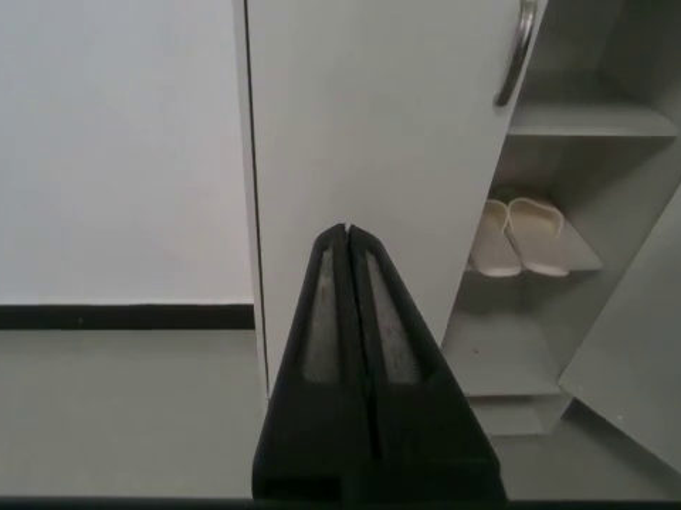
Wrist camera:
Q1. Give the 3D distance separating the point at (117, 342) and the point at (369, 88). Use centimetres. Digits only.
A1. 77.0

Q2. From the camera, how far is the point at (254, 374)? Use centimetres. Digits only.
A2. 89.0

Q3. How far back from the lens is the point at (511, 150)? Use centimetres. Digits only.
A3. 78.1

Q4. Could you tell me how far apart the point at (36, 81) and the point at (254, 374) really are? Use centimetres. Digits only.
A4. 60.6

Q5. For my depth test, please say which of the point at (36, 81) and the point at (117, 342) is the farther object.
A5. point at (117, 342)

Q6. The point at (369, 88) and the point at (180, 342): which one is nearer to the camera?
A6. point at (369, 88)

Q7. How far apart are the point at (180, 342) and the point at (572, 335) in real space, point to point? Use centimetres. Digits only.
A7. 71.4

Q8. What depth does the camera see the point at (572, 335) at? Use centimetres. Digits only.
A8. 75.2

